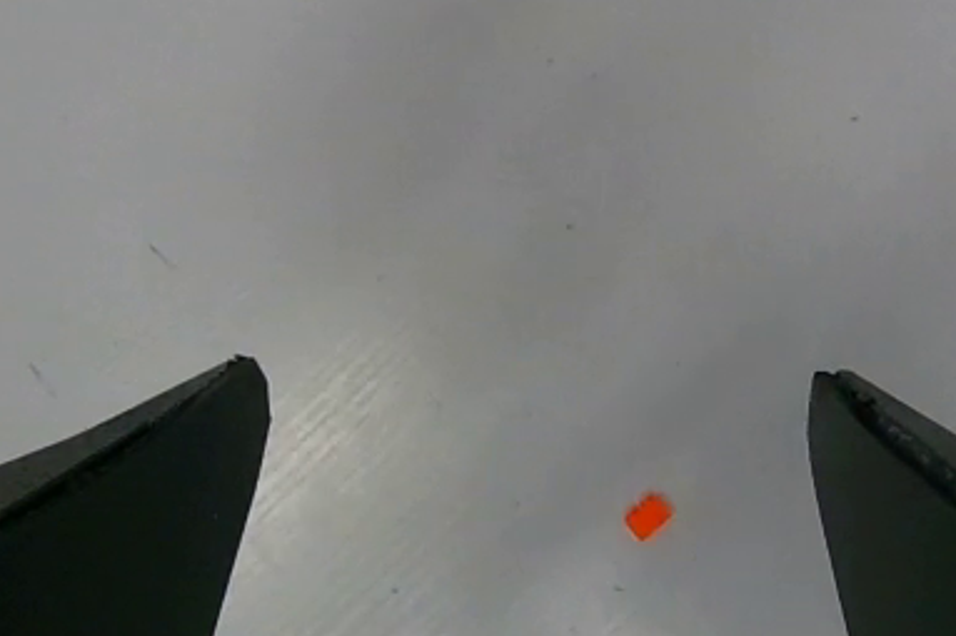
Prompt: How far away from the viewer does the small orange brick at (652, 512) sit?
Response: 378 mm.

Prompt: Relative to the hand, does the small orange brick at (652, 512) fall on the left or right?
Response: Right.

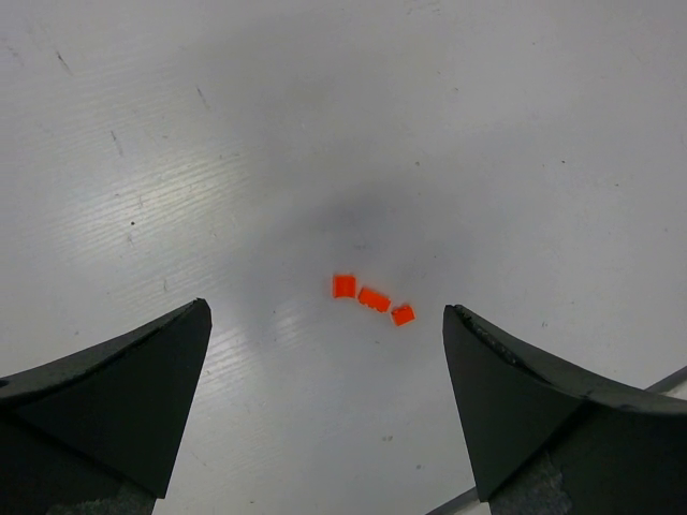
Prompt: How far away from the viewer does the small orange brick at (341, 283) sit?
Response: 318 mm.

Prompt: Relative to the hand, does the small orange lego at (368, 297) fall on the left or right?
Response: Right.

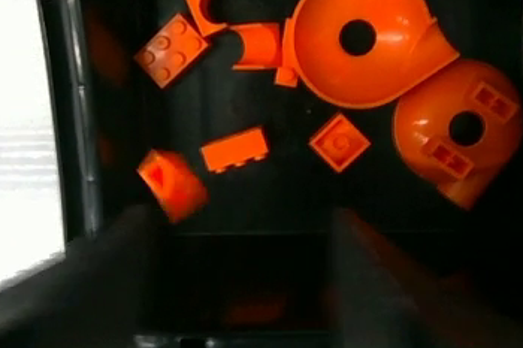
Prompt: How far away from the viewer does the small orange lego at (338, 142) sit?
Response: 218 mm.

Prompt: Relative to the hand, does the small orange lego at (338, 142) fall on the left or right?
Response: Right.

